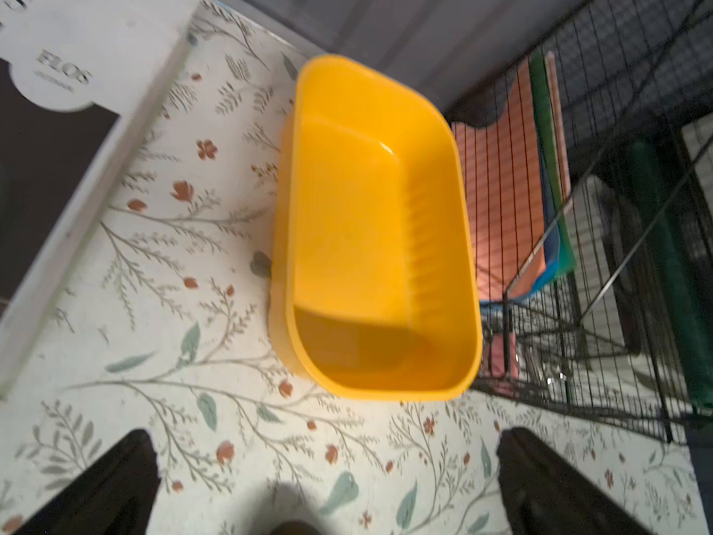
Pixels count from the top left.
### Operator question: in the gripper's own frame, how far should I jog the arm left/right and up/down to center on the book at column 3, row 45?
left 0.175 m, then up 0.090 m

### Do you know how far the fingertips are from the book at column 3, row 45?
approximately 0.252 m

